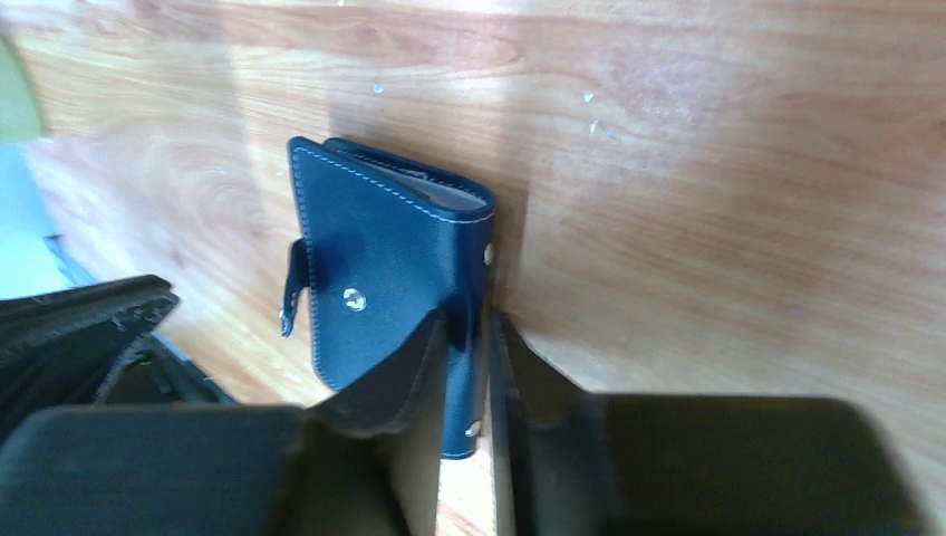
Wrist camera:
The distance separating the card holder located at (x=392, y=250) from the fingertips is 2.9 cm.
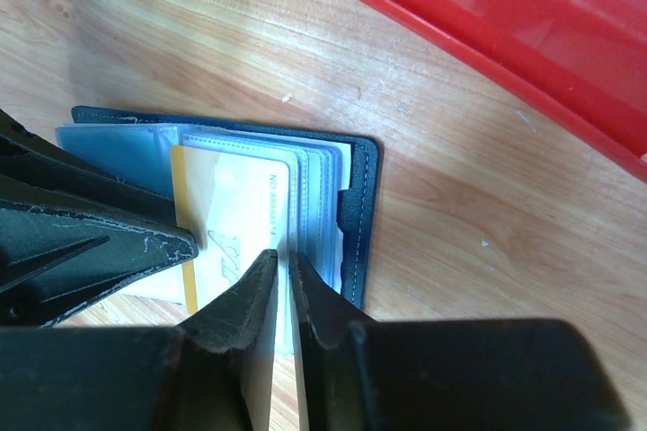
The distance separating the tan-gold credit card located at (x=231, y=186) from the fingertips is 3.3 cm.
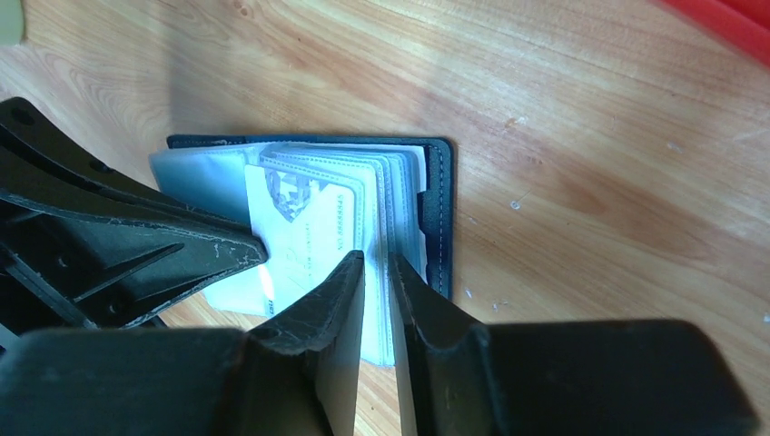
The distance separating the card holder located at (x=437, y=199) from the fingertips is 3.7 cm.
